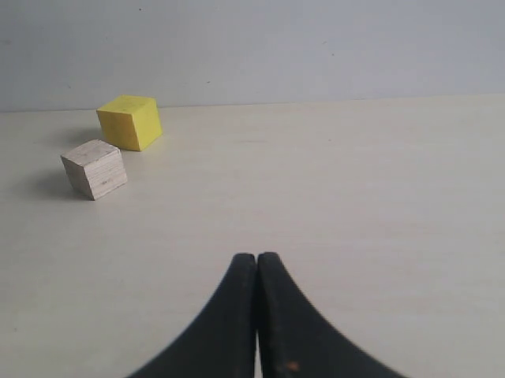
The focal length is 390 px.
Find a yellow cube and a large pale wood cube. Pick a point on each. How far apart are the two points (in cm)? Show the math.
Yellow cube: pixel (130, 124), depth ≈ 54.7 cm
Large pale wood cube: pixel (93, 165), depth ≈ 45.6 cm
Difference across the image ≈ 6.2 cm
Depth difference = 54.7 − 45.6 = 9.1 cm
Distance = √(difference across the image² + depth difference²) = √(6.2² + 9.1²) = 11.0 cm
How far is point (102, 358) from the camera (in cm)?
30.0
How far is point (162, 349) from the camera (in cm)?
30.3
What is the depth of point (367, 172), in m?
0.49
